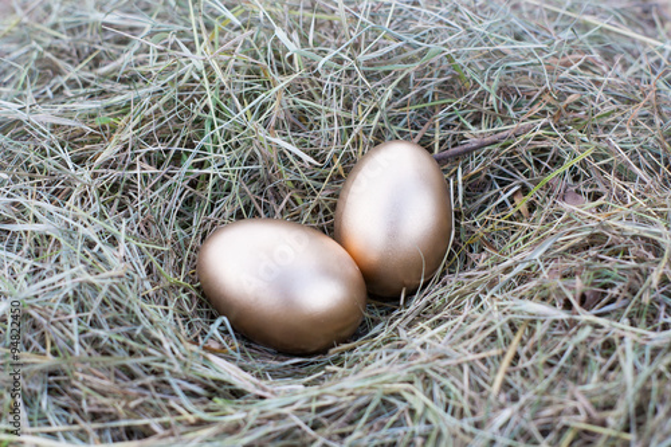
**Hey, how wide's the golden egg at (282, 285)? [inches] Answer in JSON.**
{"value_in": 1.6}

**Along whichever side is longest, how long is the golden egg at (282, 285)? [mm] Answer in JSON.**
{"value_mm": 55}

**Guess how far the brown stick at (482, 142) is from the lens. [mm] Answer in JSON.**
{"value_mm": 301}

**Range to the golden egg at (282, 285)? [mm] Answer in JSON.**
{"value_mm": 260}

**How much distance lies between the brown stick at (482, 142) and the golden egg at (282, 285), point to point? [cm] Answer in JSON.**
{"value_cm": 9.4}

